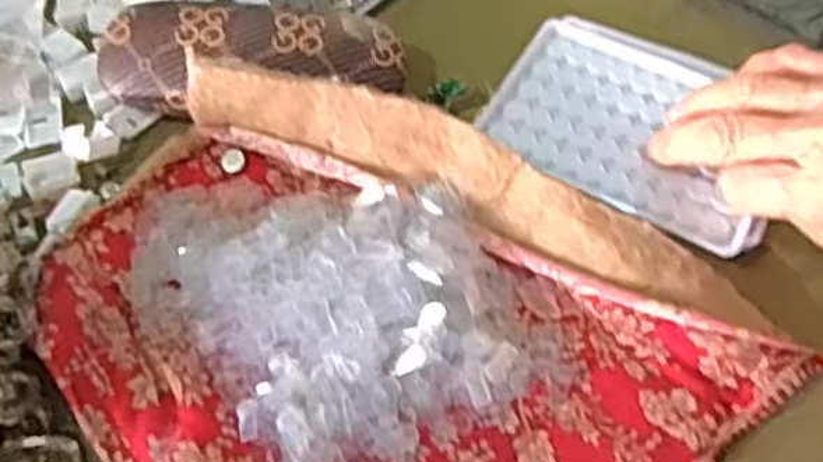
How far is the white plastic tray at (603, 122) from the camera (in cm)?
46.2
